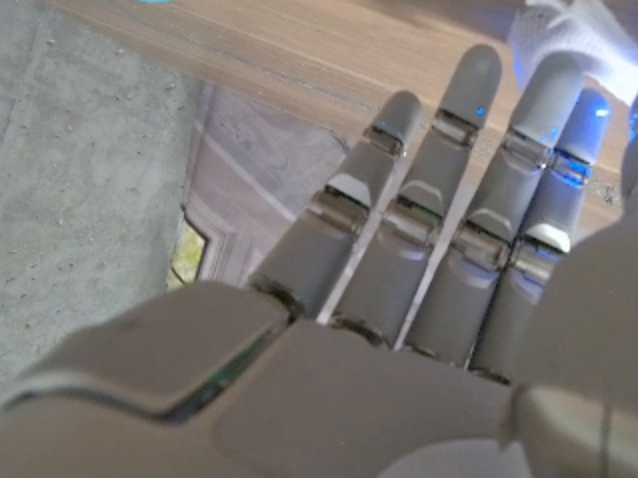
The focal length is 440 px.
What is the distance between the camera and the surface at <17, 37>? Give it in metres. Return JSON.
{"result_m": 0.633}
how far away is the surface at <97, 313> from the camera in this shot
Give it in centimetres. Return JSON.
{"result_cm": 87.5}
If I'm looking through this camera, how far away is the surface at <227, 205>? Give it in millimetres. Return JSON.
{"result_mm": 739}
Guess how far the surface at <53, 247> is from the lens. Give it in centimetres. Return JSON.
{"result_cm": 76.5}
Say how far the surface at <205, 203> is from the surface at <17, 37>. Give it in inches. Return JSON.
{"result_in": 10.3}
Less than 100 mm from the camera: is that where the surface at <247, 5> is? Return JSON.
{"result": false}
